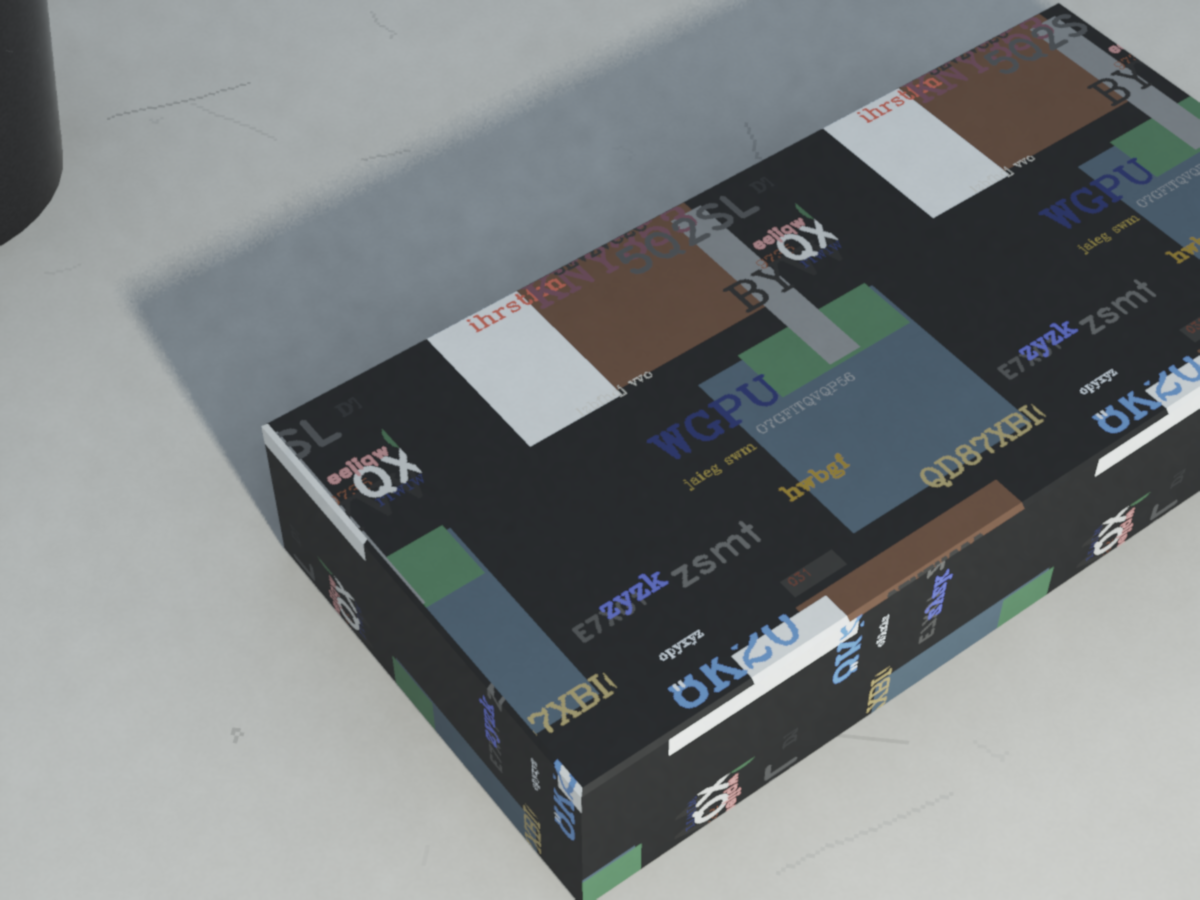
1. camera-to-point at (1192,78) minus camera-to-point at (1122,164)?
A. 68 mm B. 125 mm
A
2. I'm trying to figure out if the point at (1081,9) or the point at (474,446) is closer to the camera. Which?
A. the point at (474,446) B. the point at (1081,9)
A
3. How much distance lies between the point at (1060,473) and the point at (1122,164), point to point?
A. 76 mm B. 154 mm
A
4. Please determine how far apart the point at (407,372) and the point at (919,352) are.
A. 86 mm B. 148 mm
A
5. Judging from the image, how far is the point at (1081,9) from the point at (1192,78)?
A. 52 mm B. 31 mm
B
6. How far does the point at (407,372) lie from the point of view of this shot?
A. 670 mm B. 1245 mm C. 2314 mm D. 361 mm
D
7. Say the depth of the point at (1060,473).
A. 346 mm B. 566 mm
A
8. I'd like the distance from the camera to the point at (919,352).
A. 840 mm B. 363 mm C. 552 mm
B
